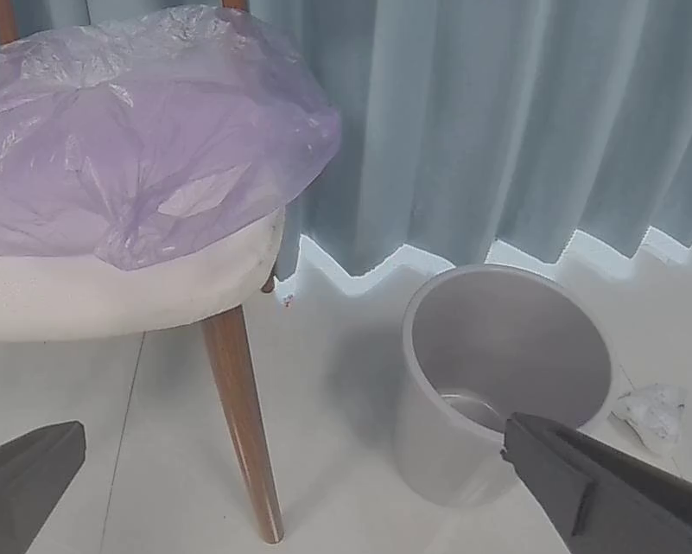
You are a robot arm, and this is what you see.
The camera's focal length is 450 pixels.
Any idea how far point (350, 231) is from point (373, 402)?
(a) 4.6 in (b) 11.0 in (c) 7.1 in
(b) 11.0 in
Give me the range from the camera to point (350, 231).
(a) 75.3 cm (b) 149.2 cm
(a) 75.3 cm
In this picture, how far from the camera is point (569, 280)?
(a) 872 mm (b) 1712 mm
(a) 872 mm
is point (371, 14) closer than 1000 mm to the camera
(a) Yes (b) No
(a) Yes
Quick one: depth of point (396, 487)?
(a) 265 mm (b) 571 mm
(b) 571 mm
